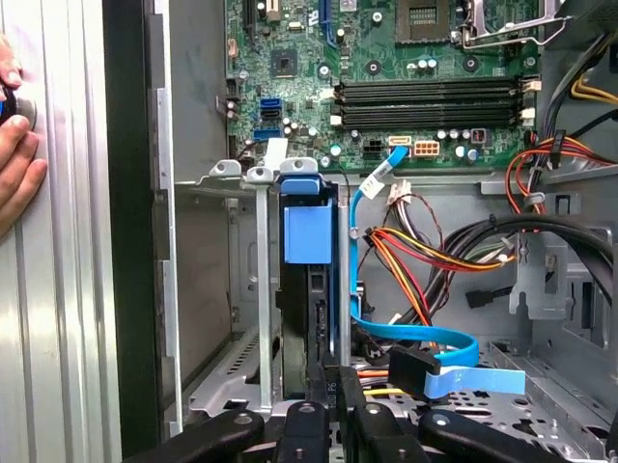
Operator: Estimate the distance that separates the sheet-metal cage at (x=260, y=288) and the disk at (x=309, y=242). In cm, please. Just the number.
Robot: 3.3
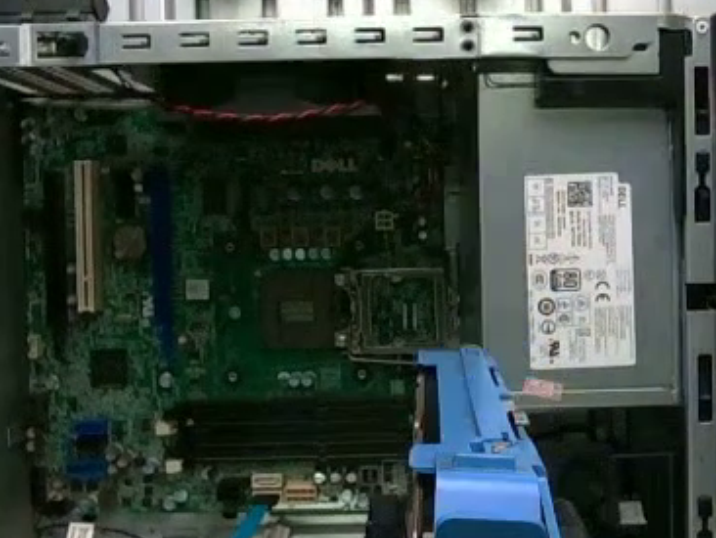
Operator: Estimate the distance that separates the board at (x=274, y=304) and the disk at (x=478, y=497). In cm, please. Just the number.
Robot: 33.9
